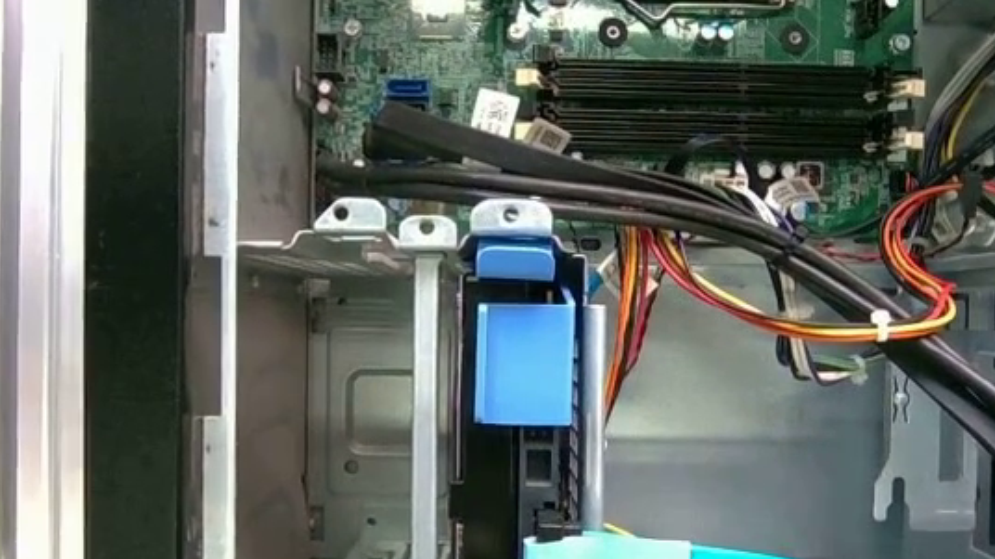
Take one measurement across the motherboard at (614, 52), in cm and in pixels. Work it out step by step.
True span ≈ 24.2 cm
Opposite edges: (316, 52), (912, 52)
Span in pixels = 912 − 316 = 596 px
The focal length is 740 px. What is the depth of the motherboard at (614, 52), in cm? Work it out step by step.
Distance from the camera = focal length × true span / span in pixels = 740 × 24.2 / 596 = 30.0 cm
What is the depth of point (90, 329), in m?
0.138
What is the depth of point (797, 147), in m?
0.293
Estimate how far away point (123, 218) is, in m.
0.137
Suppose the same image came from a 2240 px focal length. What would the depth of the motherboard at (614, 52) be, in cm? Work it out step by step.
Distance from the camera = focal length × true span / span in pixels = 2240 × 24.2 / 596 = 91.0 cm
